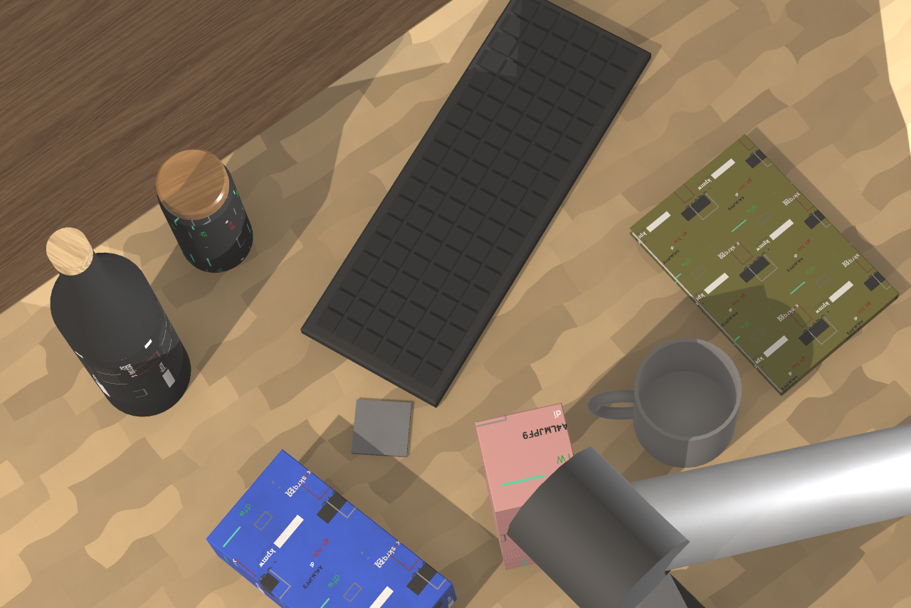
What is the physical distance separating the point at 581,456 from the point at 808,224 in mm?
710

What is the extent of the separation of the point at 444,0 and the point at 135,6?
374 mm

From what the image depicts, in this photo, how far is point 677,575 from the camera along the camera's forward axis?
185.0 cm

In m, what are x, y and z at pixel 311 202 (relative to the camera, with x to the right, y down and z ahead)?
(-0.122, -0.086, 1.971)

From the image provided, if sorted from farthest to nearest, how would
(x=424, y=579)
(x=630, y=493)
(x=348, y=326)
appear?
(x=348, y=326) > (x=424, y=579) > (x=630, y=493)

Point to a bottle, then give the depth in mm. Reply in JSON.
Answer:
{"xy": [116, 327], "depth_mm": 1731}

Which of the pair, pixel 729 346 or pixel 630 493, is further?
pixel 729 346

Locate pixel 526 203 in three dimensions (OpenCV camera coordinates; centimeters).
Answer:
(5.9, -8.4, 194.1)

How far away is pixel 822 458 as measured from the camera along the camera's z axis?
1316 mm

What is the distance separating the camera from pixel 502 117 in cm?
196.7

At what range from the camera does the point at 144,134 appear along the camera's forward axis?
108.91 inches

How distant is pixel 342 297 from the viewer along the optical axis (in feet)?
6.312

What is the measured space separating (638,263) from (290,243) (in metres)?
0.292

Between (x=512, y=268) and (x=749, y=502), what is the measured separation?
664mm

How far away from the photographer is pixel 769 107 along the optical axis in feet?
6.478

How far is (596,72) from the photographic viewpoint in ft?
6.482

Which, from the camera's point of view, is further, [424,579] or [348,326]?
[348,326]

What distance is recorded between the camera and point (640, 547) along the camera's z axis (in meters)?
1.241

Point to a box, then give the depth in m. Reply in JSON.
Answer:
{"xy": [320, 547], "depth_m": 1.811}
